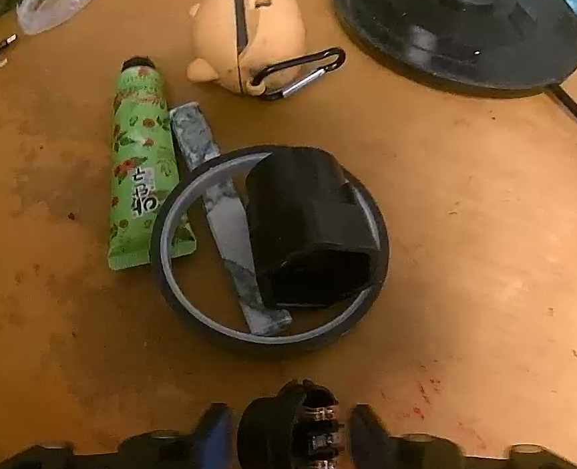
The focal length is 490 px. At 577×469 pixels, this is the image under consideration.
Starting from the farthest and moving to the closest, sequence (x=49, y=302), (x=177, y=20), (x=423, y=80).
(x=177, y=20), (x=423, y=80), (x=49, y=302)

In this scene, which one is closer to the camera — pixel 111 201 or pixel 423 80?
pixel 111 201

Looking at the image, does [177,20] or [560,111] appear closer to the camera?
[560,111]

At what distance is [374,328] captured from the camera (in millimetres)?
187

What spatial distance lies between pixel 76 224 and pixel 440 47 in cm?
19.8

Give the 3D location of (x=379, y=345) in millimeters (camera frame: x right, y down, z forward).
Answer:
(35, 41, 184)

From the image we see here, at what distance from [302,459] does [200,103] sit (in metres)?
0.177

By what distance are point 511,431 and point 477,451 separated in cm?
1.6

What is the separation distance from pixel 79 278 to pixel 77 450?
0.243 ft

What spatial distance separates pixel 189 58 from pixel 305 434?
8.21 inches

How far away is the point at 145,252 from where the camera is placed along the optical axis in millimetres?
199

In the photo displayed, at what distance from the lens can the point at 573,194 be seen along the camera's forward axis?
0.212 m

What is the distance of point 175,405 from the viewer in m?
0.177

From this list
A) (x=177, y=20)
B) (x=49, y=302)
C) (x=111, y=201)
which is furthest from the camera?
(x=177, y=20)

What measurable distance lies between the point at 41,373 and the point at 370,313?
138 millimetres

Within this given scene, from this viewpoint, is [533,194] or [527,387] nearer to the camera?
[527,387]

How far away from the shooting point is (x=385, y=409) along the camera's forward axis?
0.566 feet

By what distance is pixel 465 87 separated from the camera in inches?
9.24

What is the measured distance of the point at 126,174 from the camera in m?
0.207

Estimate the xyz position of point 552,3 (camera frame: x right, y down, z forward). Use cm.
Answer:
(16.2, -14.9, 25.8)

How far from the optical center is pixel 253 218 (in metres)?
0.178

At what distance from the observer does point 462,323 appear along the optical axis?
18.6 cm

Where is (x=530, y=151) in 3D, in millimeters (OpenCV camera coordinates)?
(118, -43, 224)
